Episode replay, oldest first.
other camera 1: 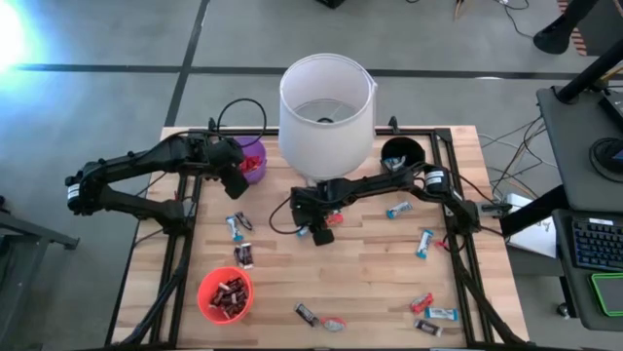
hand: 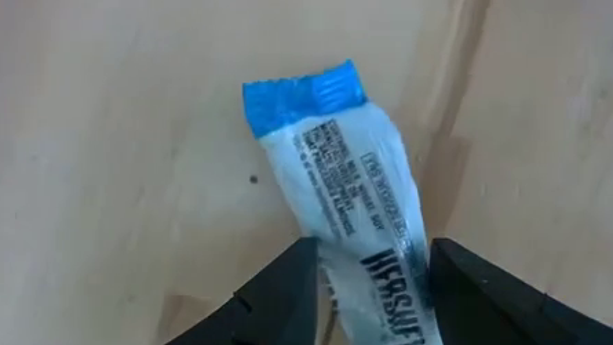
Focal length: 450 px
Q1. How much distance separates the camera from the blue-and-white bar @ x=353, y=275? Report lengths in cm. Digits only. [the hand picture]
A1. 10.4

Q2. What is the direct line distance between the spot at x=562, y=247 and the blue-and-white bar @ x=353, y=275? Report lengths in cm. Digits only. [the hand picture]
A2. 6.1

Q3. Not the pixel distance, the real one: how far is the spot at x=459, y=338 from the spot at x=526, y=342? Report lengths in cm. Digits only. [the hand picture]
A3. 2.6

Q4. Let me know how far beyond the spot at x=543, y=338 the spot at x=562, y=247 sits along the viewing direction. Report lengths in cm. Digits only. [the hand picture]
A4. 5.9

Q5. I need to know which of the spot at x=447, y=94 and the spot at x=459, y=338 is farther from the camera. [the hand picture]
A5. spot at x=447, y=94

